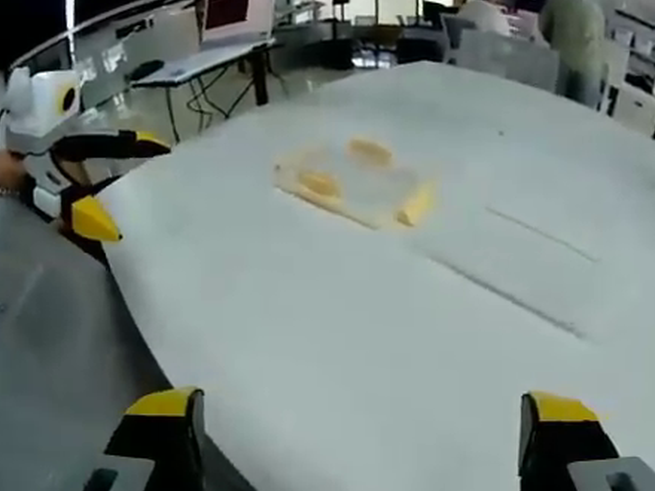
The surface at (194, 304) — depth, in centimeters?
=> 26.2 centimeters
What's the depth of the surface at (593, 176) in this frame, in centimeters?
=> 37.0 centimeters
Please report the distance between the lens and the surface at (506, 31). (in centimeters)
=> 144.5 centimeters
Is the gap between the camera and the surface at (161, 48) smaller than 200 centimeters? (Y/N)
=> N
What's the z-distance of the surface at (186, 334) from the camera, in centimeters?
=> 23.9 centimeters
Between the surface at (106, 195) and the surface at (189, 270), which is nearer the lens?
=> the surface at (189, 270)
